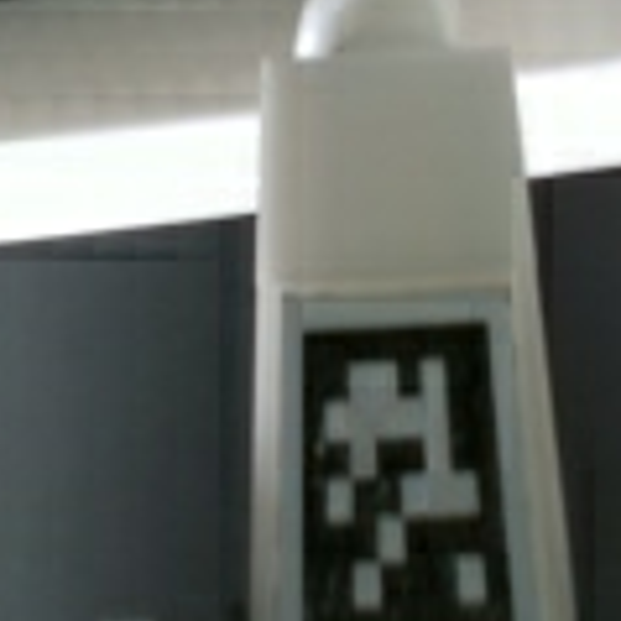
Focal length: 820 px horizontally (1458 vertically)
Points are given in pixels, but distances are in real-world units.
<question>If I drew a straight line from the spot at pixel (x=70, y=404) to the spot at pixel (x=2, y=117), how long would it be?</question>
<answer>11 cm</answer>
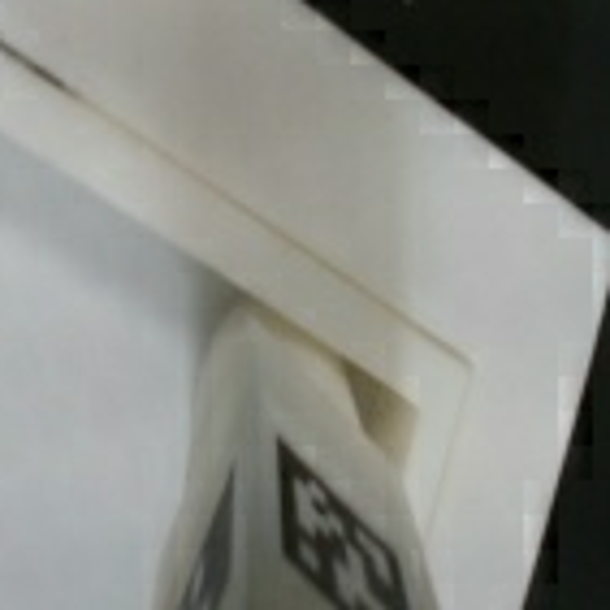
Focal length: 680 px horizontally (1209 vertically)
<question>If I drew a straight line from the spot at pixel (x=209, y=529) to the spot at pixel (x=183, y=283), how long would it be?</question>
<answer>6 cm</answer>
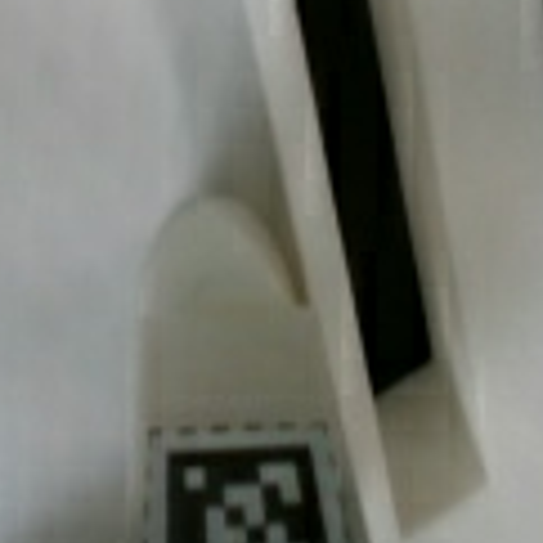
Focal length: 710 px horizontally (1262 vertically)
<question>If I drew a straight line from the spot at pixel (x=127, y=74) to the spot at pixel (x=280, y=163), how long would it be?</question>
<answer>3 cm</answer>
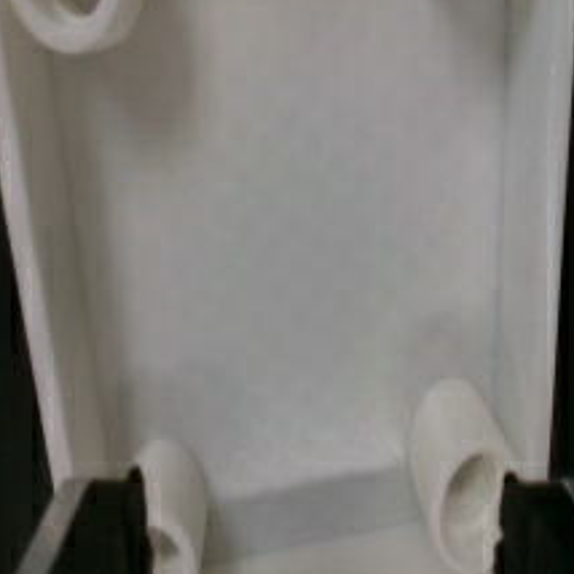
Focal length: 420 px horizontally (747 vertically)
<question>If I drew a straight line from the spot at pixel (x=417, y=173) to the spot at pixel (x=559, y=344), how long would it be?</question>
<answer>7 cm</answer>
